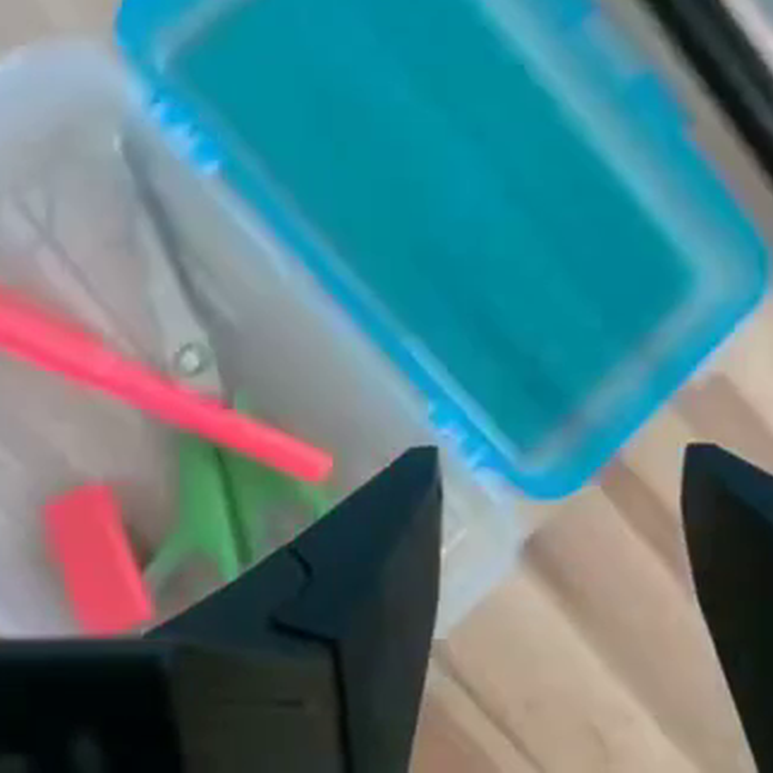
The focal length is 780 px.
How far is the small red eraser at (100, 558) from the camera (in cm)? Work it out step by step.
Actual size ~ 2.3 cm
Opposite edges: (64, 571), (132, 548)
Size in pixels = sqrt((132 - 64)**2 + (571 - 548)**2) = 72 px
Distance from the camera = focal length * actual size / size in pixels = 780 * 2.3 / 72 = 24.9 cm
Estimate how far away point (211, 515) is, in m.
0.257
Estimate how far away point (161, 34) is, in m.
0.259
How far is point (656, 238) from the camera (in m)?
0.311
